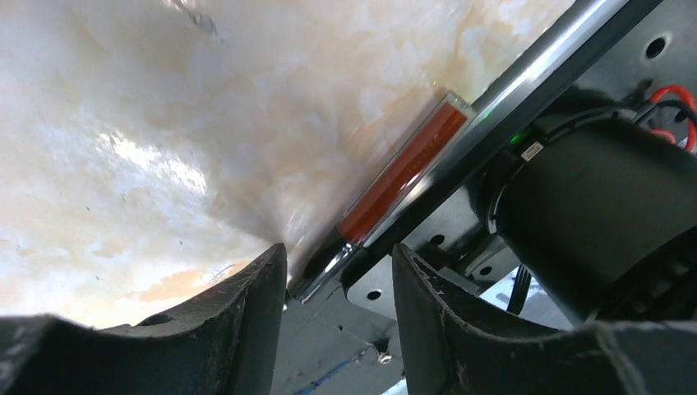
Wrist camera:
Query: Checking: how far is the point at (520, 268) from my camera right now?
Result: 0.185 m.
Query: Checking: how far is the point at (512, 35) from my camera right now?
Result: 0.116 m.
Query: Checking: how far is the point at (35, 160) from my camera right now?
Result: 0.107 m.
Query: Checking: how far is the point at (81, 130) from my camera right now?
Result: 0.104 m.
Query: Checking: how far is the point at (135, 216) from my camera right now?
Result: 0.126 m.
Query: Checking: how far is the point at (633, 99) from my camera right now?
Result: 0.132 m.
